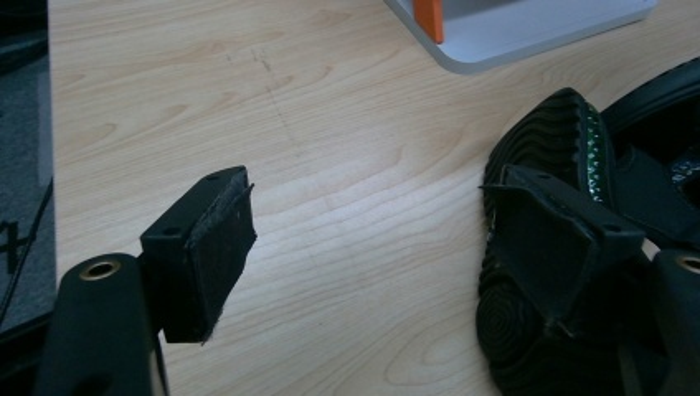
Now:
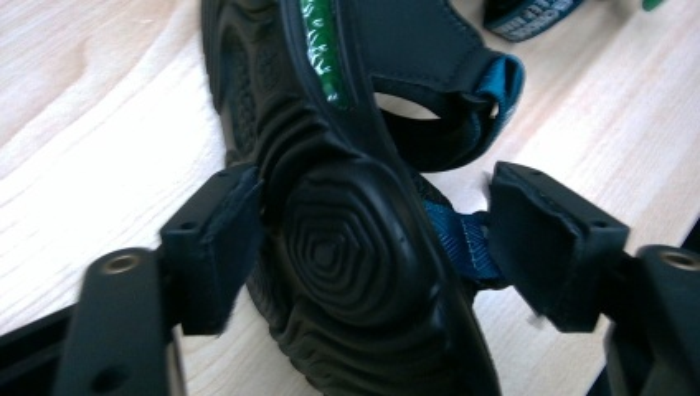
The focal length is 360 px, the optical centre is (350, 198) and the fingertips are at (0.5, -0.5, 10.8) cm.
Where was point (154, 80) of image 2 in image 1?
[438, 180]
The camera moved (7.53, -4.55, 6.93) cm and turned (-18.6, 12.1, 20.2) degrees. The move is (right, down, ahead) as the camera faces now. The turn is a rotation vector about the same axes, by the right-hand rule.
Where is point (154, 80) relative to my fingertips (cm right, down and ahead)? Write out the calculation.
Same point in image 1: (438, 180)
Lens distortion: small
Without the rotation = (438, 180) rotated by (18.6, -12.1, -20.2) degrees = (332, 42)
Shift in x = 332 − 154 = 178 px
Pixels from centre = 332 − 350 = -18 px
Depth = (focal length × move right − pixels from centre × move ahead) ÷ shift = (360 × 7.53 − (-18) × 6.93) ÷ 178 = (2710.8 − (-124.74)) ÷ 178 = 2835.54 ÷ 178 = 15.9 cm
Right of the camera = (x − centre x) × depth ÷ focal length = (154 − 350) × 15.9 ÷ 360 = -8.7 cm
Down from the camera = (y − centre y) × depth ÷ focal length = (80 − 198) × 15.9 ÷ 360 = -5.2 cm
From the fingertips = (right, down, depth) − fingertips = (-8.7, -5.2, 15.9) − (0.5, -0.5, 10.8) = (-9.2, -4.7, 5.1) cm
If I closed now, would that point be between the fingertips? no
